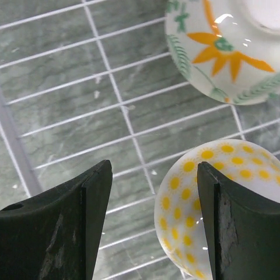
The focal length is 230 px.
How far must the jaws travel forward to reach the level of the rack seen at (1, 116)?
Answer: Roughly 7.0 cm.
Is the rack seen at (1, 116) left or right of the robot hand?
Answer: Left.
